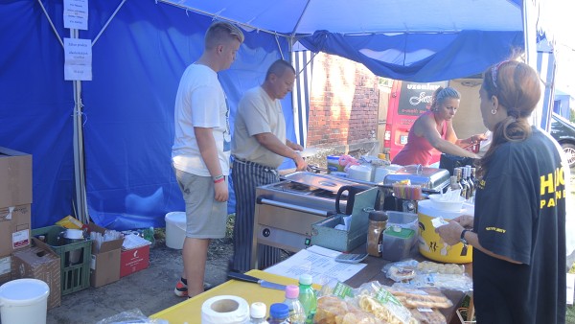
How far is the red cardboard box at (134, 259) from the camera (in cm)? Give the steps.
Endpoints: (149, 245), (120, 277)
Physical size ≈ 37.4 cm
Size in pixels = √((149 − 120)² + (277 − 245)²) = 43 px
Focal length ≈ 430 px
Depth = focal length × physical size / size in pixels = 430 × 37.4 / 43 = 374.0 cm
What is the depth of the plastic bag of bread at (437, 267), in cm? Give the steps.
Endpoints: (416, 266), (465, 271)
Physical size ≈ 20.6 cm
Size in pixels = √((465 − 416)² + (271 − 266)²) = 49 px
Depth = focal length × physical size / size in pixels = 430 × 20.6 / 49 = 180.8 cm
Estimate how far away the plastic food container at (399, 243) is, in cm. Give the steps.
Endpoints: (396, 225), (396, 261)
Physical size ≈ 16.4 cm
Size in pixels = 261 − 225 = 36 px
Depth = focal length × physical size / size in pixels = 430 × 16.4 / 36 = 195.9 cm
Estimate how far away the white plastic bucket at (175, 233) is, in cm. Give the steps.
Endpoints: (175, 211), (175, 249)
Physical size ≈ 38.9 cm
Size in pixels = 249 − 211 = 38 px
Depth = focal length × physical size / size in pixels = 430 × 38.9 / 38 = 440.2 cm
